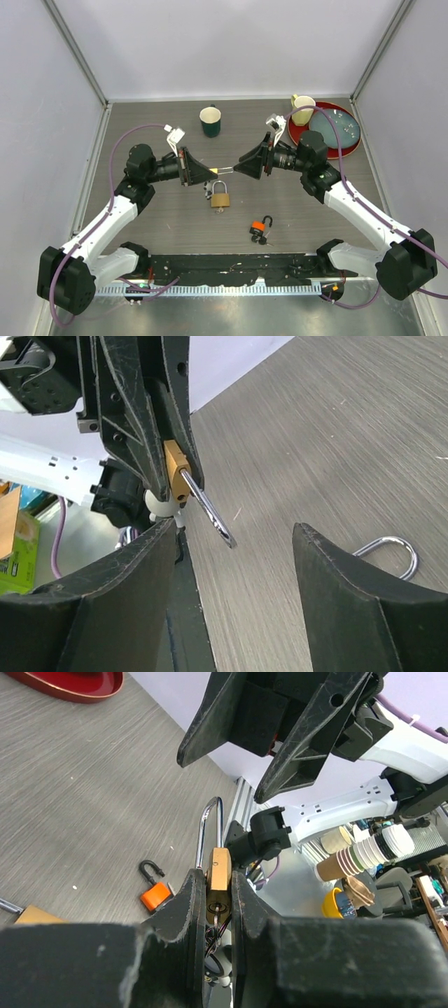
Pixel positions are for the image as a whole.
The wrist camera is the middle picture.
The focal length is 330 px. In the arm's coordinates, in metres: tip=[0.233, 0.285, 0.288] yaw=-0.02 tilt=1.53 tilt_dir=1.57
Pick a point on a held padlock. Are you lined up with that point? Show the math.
Held padlock: at (175, 468)
Spot straight below the gripper: (364, 647)
Offset right in the picture ~ -0.035 m
Offset up in the picture ~ 0.045 m
Picture right, in the arm's axes = (cos(yaw), sin(yaw)) = (cos(-0.02), sin(-0.02)) = (1.000, -0.020)
Picture up, in the arm's axes = (-sin(yaw), cos(yaw)) = (0.020, 1.000)
Move = offset right * picture right + offset up * picture up = -0.035 * (1.000, -0.020) + 0.045 * (0.020, 1.000) = (-0.034, 0.046) m
Target = tip + move = (0.233, 0.285) + (-0.034, 0.046) = (0.199, 0.331) m
Length of the move = sqrt((-0.034)**2 + 0.046**2) = 0.057 m
Lined up (within 0.02 m)? 0.057 >= 0.02, so no
